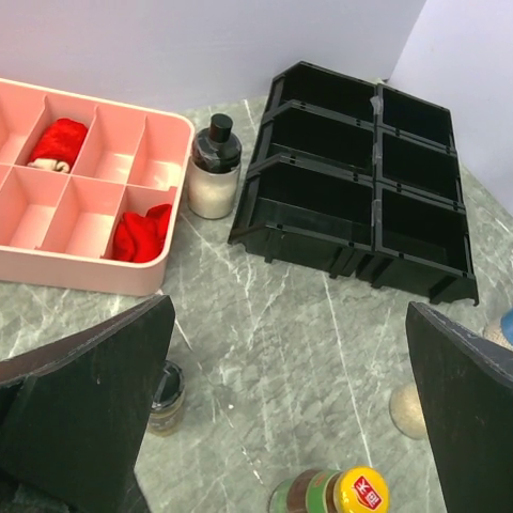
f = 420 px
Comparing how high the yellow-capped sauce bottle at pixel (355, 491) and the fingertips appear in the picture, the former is lower.
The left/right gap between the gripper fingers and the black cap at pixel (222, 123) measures 91 millimeters to the left.
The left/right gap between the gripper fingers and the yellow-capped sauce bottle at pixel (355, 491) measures 37 millimeters to the right.
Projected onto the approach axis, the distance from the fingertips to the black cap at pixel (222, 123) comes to 333 millimeters.
